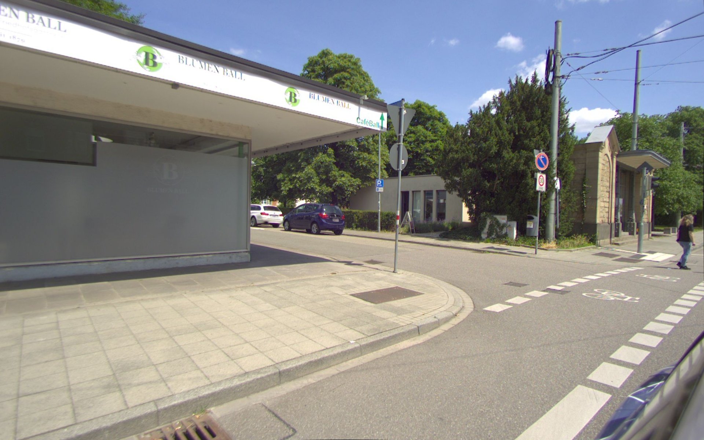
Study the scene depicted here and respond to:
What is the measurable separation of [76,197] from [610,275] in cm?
1097

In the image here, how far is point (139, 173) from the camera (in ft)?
22.8

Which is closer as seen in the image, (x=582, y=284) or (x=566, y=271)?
(x=582, y=284)

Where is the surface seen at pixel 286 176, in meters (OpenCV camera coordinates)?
(-4.63, -2.93, 27.90)

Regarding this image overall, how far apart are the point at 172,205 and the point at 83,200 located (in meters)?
1.46

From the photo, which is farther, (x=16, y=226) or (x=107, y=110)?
(x=107, y=110)

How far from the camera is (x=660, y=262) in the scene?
38.7 feet

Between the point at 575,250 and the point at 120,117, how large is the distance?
14.6m

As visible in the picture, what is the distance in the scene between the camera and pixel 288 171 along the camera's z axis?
2854 centimetres

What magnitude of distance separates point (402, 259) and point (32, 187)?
7.97 metres

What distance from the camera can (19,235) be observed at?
5848 millimetres

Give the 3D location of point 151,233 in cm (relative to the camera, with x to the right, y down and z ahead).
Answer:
(-382, 34, 709)

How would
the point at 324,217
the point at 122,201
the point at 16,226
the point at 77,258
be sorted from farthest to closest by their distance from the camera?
1. the point at 324,217
2. the point at 122,201
3. the point at 77,258
4. the point at 16,226

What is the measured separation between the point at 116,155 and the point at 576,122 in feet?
57.4

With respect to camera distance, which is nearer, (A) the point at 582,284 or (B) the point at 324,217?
(A) the point at 582,284

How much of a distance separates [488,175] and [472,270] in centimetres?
934

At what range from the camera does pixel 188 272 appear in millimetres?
6871

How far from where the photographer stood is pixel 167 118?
7229 millimetres

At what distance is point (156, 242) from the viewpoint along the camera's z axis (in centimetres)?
713

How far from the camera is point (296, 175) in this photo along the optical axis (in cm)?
2665

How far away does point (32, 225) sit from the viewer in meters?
5.94

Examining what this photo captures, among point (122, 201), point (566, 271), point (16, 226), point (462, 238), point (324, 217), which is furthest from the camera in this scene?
point (324, 217)

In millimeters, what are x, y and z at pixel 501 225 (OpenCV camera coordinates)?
(6511, 403, 15364)
